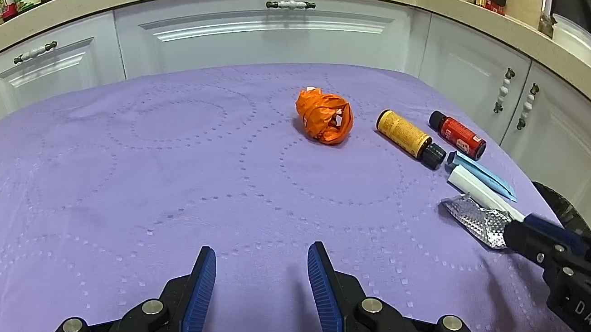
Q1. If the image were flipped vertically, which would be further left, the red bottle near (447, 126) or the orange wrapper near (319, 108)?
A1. The orange wrapper

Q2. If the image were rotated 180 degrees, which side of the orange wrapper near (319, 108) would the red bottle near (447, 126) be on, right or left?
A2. Left

